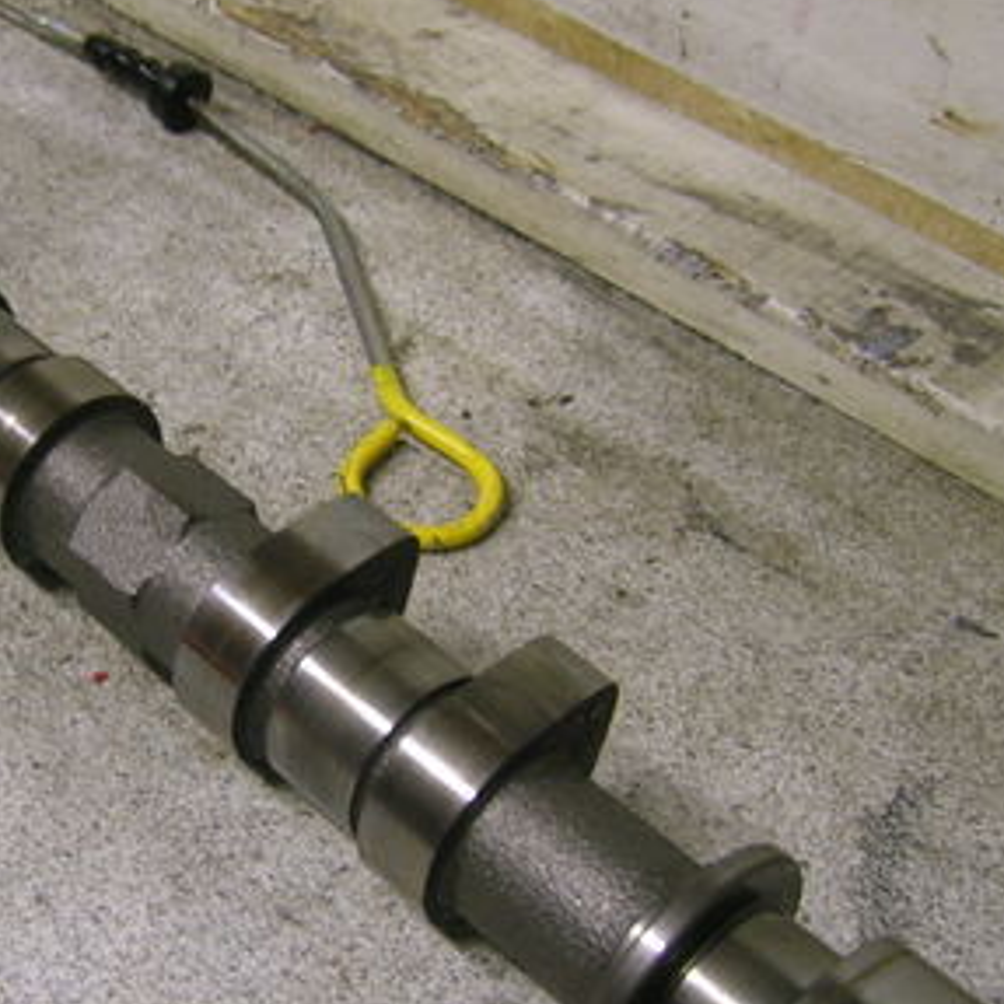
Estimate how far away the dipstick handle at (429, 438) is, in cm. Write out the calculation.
Opposite edges: (369, 374), (510, 508)
Actual size ~ 3.4 cm
Apparent size = sqrt((510 - 369)**2 + (508 - 374)**2) = 195 px
Focal length ~ 2200 px
Depth = focal length * actual size / apparent size = 2200 * 3.4 / 195 = 38.4 cm
